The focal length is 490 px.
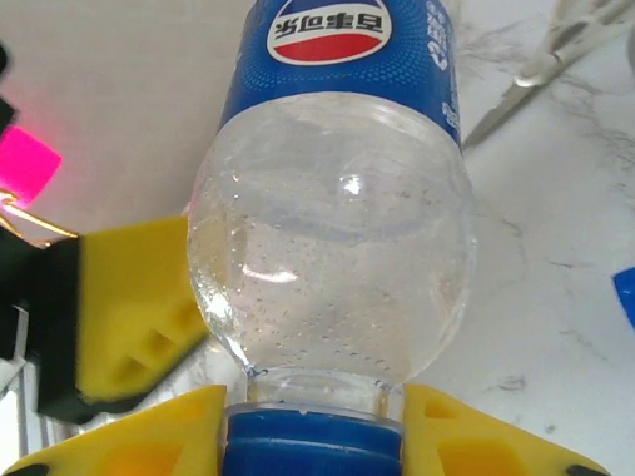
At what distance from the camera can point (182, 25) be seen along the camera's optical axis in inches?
24.13

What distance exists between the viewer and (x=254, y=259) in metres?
0.080

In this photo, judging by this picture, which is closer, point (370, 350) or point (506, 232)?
point (370, 350)

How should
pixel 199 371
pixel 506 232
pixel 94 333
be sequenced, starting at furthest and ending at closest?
pixel 199 371, pixel 506 232, pixel 94 333

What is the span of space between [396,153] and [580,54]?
32.8cm

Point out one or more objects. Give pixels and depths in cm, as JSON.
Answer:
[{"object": "bottle", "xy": [338, 209], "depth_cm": 8.1}]

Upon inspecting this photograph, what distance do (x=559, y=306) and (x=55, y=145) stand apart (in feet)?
1.834

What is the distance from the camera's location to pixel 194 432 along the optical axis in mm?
73

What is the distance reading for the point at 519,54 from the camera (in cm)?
38.7

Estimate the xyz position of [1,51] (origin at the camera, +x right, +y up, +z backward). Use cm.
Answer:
(-11.1, 6.5, -16.7)

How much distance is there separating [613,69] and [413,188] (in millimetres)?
312

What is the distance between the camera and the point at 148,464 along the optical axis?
0.072 metres

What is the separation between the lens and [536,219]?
0.295 metres

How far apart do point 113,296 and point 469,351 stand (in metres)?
0.198

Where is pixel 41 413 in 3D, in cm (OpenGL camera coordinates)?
(-7.8, -5.0, -13.7)

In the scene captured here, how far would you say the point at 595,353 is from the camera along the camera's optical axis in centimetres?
23.5

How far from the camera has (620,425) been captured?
21.3cm

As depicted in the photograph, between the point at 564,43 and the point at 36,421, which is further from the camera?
the point at 36,421
